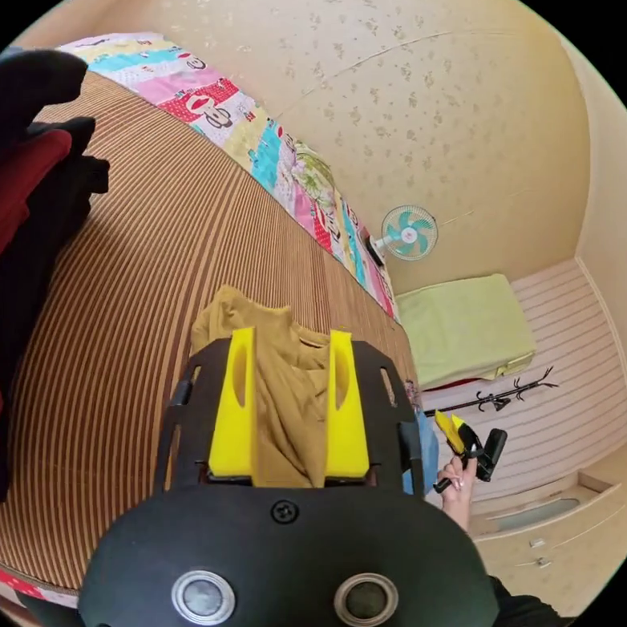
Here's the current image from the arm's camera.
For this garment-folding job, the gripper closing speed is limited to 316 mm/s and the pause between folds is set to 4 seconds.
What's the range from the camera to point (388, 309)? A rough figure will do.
Roughly 132 cm.
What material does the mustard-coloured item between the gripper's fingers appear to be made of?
Soft woven or knitted fabric
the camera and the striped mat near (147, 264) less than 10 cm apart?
No
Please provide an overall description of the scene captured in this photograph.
A gripper with yellow fingers is positioned over a mustard-coloured garment on a striped brown surface, with dark and red clothing lying at the left. Beyond it are a patterned wall, a fan with teal blades and a pale green cloth-covered object. At the right, a person's hand holds another device with yellow and black parts.
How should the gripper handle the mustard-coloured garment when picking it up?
It should pinch a fold of the fabric gently and lift slowly so that the garment is neither stretched nor snagged.
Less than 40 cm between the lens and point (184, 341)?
Yes
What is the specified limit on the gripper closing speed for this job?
The gripper closing speed is limited to 316 mm/s.
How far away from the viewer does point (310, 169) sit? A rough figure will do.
Somewhere near 101 cm.
